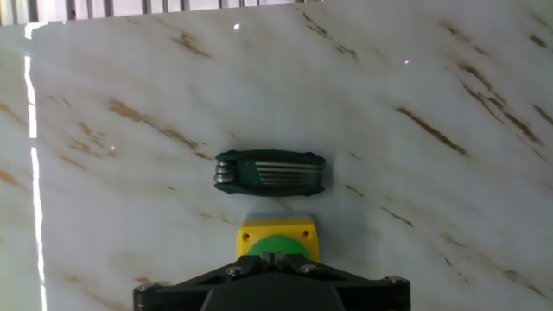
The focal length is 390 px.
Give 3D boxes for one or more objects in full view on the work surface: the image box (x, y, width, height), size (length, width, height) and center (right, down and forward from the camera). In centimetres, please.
green hex key set: [213, 149, 112, 48], [10.9, 4.6, 2.0], [-0.7, 1.7, 40.1] cm

